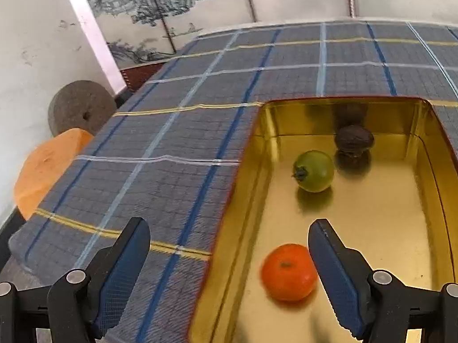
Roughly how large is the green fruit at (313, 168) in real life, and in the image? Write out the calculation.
Physical span ≈ 3.5 cm
Opposite edges: (313, 150), (313, 192)
Span in pixels = 192 - 150 = 42 px
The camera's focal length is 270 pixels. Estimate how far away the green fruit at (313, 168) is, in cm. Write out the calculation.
Distance from the camera = focal length · physical span / span in pixels = 270 · 3.5 / 42 = 22.5 cm
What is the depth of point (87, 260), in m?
0.23
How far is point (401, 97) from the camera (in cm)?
22.1
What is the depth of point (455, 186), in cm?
15.2
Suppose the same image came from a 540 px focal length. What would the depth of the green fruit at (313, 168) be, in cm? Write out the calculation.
Distance from the camera = focal length · physical span / span in pixels = 540 · 3.5 / 42 = 45.0 cm
